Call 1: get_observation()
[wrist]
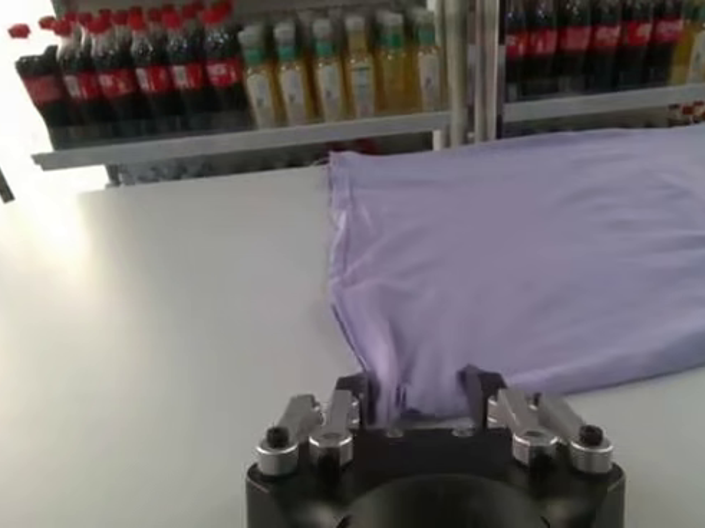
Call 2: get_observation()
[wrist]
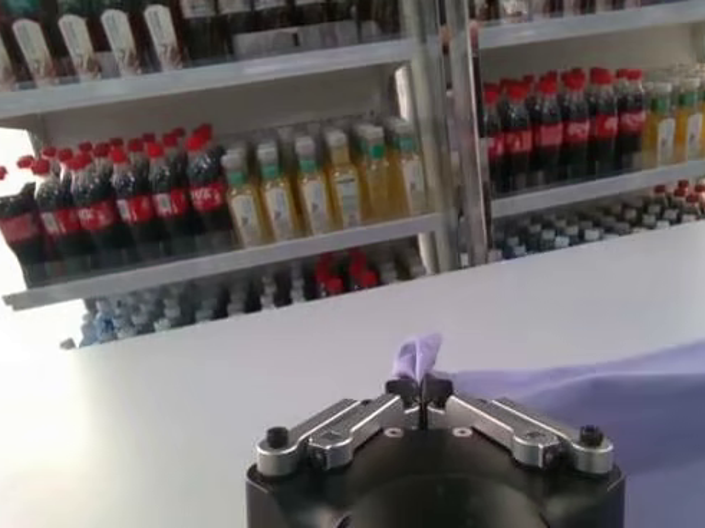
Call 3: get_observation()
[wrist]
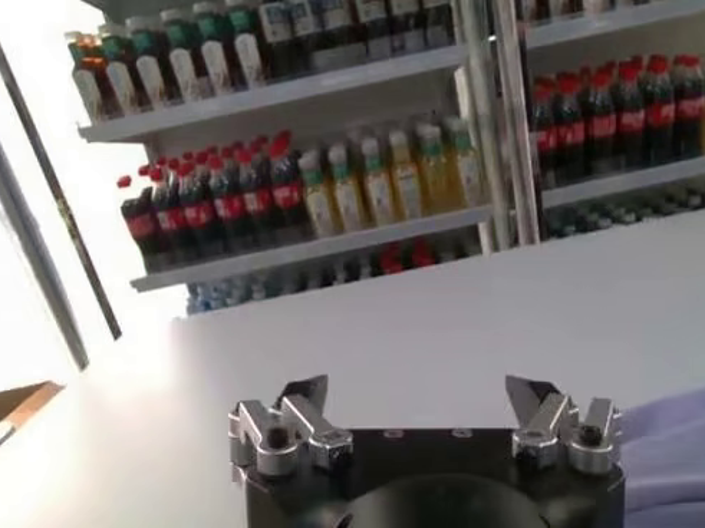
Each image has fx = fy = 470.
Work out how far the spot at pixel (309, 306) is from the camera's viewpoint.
About 58.3 cm from the camera.
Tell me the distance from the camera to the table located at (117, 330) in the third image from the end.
31.3 cm from the camera.
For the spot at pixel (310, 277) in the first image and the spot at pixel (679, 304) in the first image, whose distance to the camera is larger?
Probably the spot at pixel (310, 277) in the first image.
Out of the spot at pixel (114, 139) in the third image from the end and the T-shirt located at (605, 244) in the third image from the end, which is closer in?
the T-shirt located at (605, 244) in the third image from the end
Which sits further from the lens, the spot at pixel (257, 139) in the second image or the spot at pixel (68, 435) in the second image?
The spot at pixel (257, 139) in the second image sits farther back.
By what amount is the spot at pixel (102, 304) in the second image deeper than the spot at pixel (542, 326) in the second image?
Roughly 89.9 cm.
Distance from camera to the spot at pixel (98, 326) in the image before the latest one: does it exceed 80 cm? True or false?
True.
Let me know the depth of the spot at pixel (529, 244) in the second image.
The camera is 119.0 cm from the spot at pixel (529, 244) in the second image.
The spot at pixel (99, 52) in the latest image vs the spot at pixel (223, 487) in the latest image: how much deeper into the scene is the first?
That's about 76.5 cm.
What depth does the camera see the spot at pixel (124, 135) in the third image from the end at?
Somewhere near 104.9 cm.
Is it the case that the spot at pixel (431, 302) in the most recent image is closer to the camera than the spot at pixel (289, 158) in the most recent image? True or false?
True.
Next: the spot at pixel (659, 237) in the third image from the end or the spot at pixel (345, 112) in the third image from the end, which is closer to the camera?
Looks like the spot at pixel (659, 237) in the third image from the end.
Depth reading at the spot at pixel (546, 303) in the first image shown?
28.6 cm, roughly.
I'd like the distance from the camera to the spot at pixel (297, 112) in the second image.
Depth: 127.9 cm.
